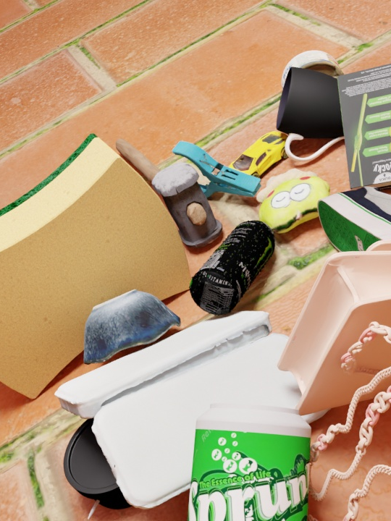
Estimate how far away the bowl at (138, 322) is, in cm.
69.4
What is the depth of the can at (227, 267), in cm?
71.4
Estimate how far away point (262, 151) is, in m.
0.876
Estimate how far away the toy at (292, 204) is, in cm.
79.9
